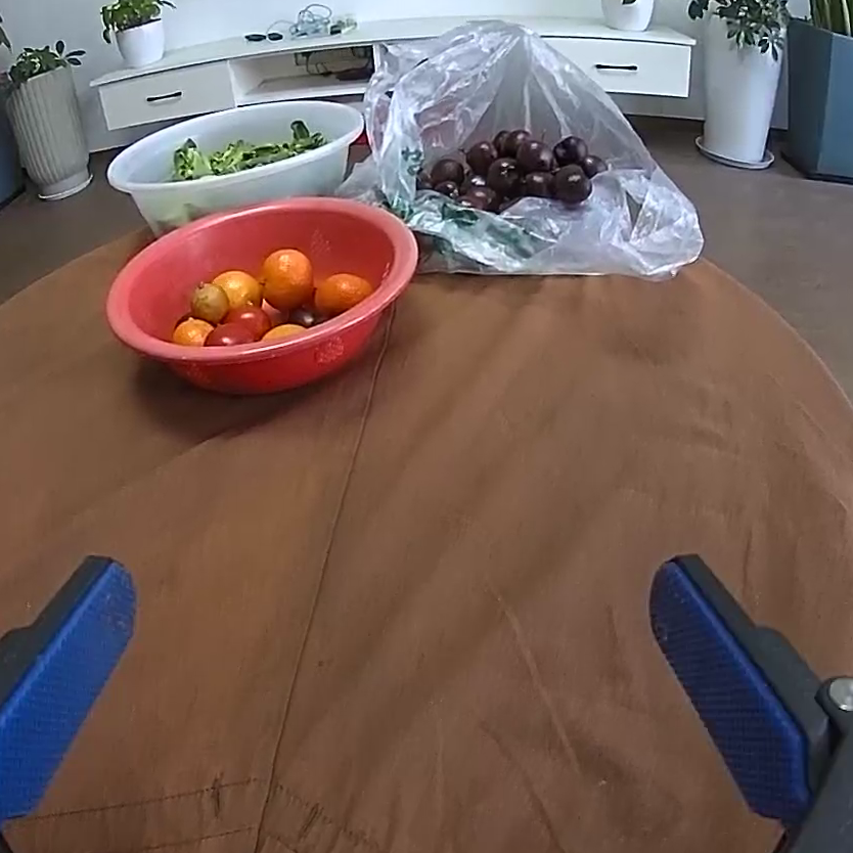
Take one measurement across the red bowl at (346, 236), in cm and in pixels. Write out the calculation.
Real size ≈ 18.0 cm
Edges: (113, 332), (417, 265)
Apparent size = √((417 - 113)² + (332 - 265)²) = 311 px
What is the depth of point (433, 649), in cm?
23.3
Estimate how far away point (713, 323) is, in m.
0.389
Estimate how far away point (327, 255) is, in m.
0.448
